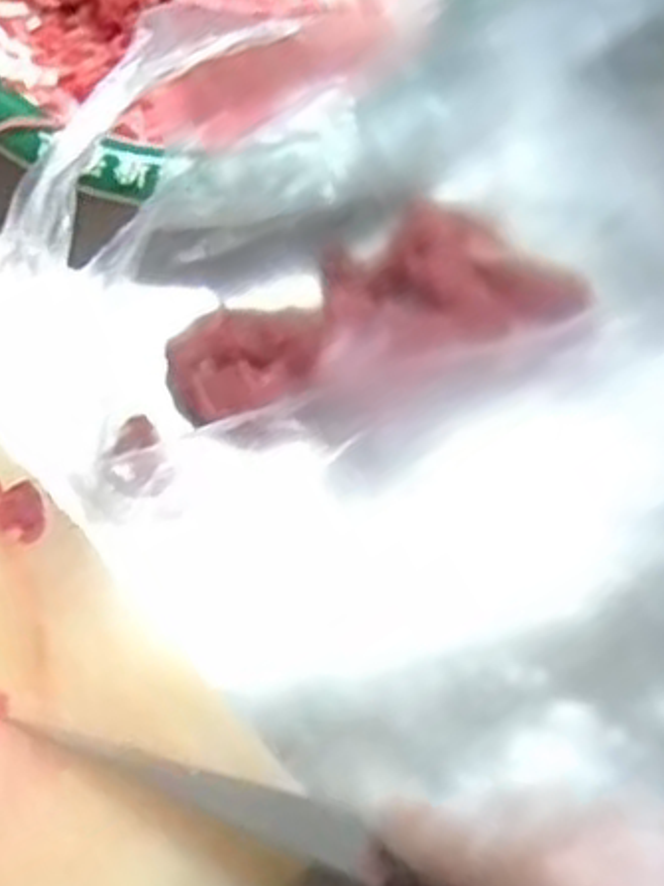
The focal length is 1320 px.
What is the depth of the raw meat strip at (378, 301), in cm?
50.8
